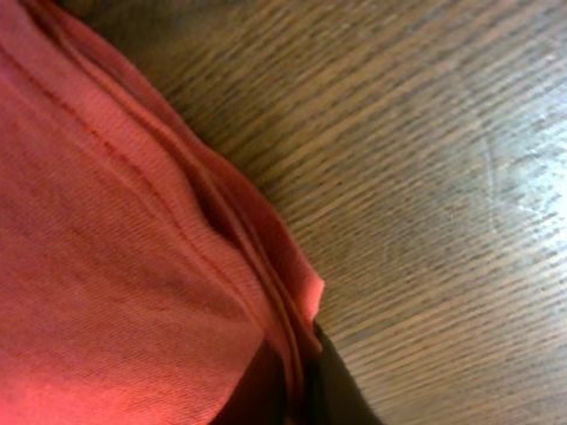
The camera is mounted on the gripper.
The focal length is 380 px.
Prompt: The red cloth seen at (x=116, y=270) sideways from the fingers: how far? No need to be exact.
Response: Left: 0.04 m.

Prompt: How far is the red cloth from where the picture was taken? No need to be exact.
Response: Roughly 0.09 m.

